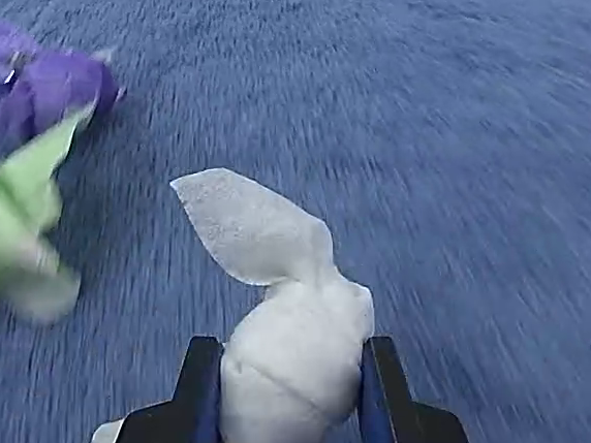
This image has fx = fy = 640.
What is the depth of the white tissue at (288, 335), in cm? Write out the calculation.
True span ≈ 2.8 cm
Edge pixels: (225, 344), (373, 325)
Span in the image = sqrt((373 - 225)^2 + (344 - 325)^2) = 149 px
Depth = focal length * true span / span in the image = 640 * 2.8 / 149 = 12.0 cm
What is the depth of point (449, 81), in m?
0.219
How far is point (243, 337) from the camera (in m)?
0.115
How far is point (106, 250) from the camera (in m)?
0.205
